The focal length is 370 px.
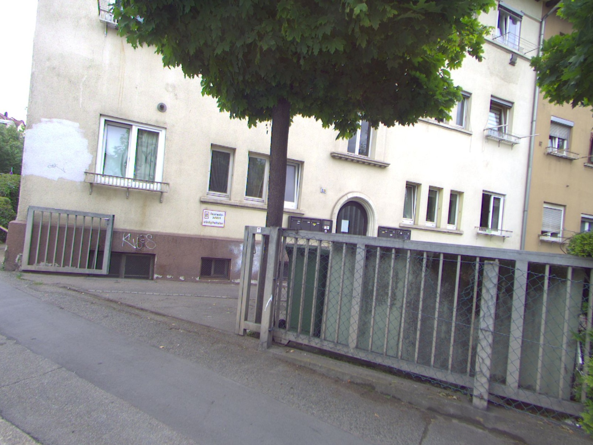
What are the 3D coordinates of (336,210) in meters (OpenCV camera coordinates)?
(1.01, -0.29, 9.23)

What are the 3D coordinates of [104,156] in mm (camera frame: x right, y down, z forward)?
(-3739, -1238, 7154)

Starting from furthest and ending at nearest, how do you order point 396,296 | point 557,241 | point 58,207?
point 557,241, point 58,207, point 396,296

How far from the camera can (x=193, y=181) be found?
7.82m

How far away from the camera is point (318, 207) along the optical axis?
9.11 meters

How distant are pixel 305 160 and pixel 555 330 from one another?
22.3ft

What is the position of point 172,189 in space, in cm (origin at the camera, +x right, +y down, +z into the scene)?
(-260, -67, 765)

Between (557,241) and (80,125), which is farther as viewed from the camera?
(557,241)

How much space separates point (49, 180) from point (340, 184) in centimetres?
623

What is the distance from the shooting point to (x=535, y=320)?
285 centimetres

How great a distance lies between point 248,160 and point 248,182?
575 mm

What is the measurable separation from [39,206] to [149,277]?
2304 millimetres

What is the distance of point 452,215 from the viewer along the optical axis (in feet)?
38.2

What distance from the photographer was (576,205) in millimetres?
13406

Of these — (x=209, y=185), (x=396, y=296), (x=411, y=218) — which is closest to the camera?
(x=396, y=296)

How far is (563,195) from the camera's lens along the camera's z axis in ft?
43.1

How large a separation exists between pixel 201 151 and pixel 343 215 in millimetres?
4923

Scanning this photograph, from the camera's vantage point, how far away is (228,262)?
8231 mm

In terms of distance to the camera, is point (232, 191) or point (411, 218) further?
point (411, 218)

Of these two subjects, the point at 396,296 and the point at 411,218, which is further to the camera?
the point at 411,218

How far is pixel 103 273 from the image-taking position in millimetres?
6901

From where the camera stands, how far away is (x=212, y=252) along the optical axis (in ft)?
26.0

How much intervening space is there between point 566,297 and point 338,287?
6.11ft
